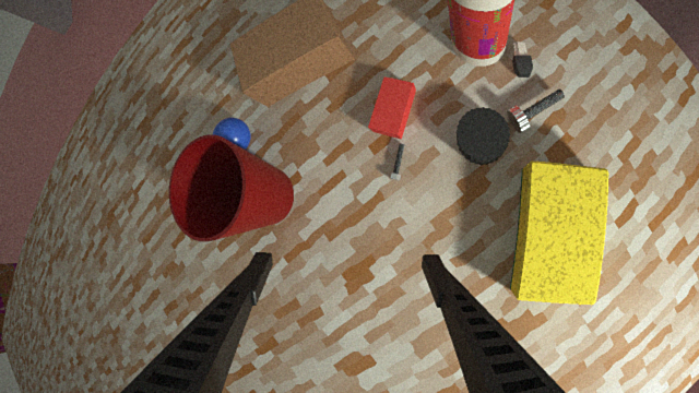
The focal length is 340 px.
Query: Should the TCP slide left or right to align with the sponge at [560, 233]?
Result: right
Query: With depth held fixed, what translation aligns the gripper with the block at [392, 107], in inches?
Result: 1.6 in to the right, 2.3 in up
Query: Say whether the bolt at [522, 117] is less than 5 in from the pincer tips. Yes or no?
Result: no
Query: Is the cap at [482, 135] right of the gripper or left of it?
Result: right
